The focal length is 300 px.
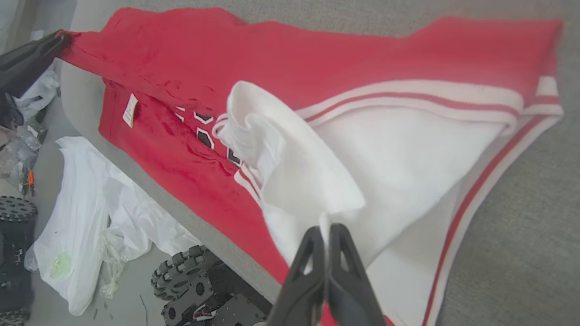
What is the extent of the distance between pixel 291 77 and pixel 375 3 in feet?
0.23

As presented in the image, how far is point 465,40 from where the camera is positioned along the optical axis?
0.15 meters

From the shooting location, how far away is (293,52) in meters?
0.22

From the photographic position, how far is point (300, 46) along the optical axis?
221mm

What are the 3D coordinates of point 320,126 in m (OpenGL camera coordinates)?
(0.017, 0.020, -0.172)

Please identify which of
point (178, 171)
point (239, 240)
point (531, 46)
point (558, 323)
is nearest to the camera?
point (558, 323)

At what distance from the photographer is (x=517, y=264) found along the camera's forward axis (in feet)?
0.41

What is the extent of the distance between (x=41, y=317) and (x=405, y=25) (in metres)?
1.78

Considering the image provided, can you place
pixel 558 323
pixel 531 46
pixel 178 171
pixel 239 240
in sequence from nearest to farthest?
pixel 558 323 < pixel 531 46 < pixel 239 240 < pixel 178 171

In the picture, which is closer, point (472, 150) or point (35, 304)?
point (472, 150)

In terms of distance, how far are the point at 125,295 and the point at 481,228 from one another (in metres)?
1.04

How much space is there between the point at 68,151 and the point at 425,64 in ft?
4.68

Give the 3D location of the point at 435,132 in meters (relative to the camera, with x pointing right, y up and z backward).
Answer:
(0.068, 0.014, -0.137)

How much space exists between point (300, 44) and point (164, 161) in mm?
168

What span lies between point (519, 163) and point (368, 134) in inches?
2.91

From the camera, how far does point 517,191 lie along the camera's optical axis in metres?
0.13

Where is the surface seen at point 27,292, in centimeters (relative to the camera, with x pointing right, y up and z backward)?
(-121.1, -59.8, -140.6)

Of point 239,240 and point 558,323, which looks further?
point 239,240

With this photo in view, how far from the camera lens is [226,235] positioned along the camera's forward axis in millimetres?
242

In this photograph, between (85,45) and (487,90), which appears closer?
(487,90)

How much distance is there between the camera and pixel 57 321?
3.934 ft

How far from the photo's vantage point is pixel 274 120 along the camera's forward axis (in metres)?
0.15

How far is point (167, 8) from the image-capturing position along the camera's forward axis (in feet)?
1.23
